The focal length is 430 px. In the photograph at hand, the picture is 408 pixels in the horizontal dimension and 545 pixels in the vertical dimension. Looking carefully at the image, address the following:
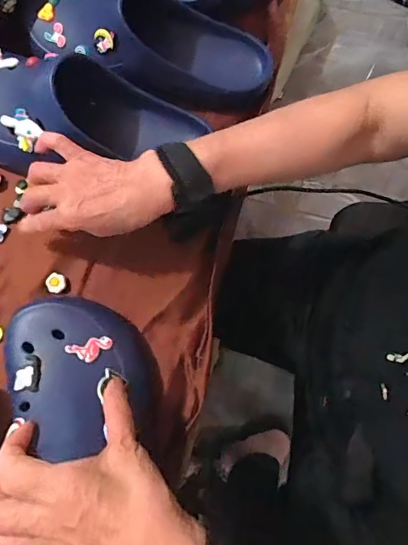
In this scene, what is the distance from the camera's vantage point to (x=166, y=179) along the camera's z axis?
0.36 meters

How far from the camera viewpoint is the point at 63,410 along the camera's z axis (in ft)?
1.16

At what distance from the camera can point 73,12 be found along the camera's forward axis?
0.45 metres

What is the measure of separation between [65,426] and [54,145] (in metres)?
0.23

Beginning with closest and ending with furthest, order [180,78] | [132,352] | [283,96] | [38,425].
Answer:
[38,425] → [132,352] → [180,78] → [283,96]

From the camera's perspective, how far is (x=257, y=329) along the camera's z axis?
1.756ft

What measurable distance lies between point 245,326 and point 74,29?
398 mm

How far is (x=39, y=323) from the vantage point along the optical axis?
376mm

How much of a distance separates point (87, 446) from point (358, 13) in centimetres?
137.3

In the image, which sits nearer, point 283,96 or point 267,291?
point 267,291

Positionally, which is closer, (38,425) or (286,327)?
(38,425)

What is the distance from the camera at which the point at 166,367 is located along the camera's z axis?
1.361 ft

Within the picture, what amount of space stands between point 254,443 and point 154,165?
2.191 feet

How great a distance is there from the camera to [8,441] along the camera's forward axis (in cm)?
33.1

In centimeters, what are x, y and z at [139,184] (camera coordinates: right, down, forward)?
(-5.5, -7.7, 35.9)

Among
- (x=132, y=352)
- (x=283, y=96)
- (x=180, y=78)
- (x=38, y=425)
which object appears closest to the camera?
(x=38, y=425)

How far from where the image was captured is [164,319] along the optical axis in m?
0.42

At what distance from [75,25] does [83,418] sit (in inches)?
15.75

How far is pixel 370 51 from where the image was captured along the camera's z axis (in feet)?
3.96

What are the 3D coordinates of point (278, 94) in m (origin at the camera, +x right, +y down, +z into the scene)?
(0.211, -0.506, 1.154)

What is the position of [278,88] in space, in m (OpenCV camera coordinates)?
(0.211, -0.522, 1.149)

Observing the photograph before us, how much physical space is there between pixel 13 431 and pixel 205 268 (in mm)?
215

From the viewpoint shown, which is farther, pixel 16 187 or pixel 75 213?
pixel 16 187
